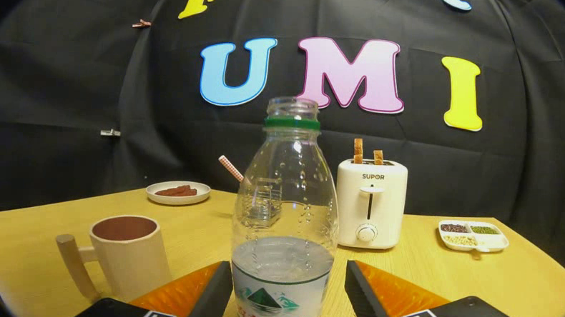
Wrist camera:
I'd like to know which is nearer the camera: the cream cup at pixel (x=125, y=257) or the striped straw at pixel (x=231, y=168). The cream cup
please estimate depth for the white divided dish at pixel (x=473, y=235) About 34.6 cm
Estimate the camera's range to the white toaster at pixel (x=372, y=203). About 35.0 cm
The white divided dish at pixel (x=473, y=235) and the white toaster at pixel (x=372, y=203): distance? About 27.5 cm
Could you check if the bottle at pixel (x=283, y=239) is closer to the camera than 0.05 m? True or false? False
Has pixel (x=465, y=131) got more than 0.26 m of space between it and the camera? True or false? True
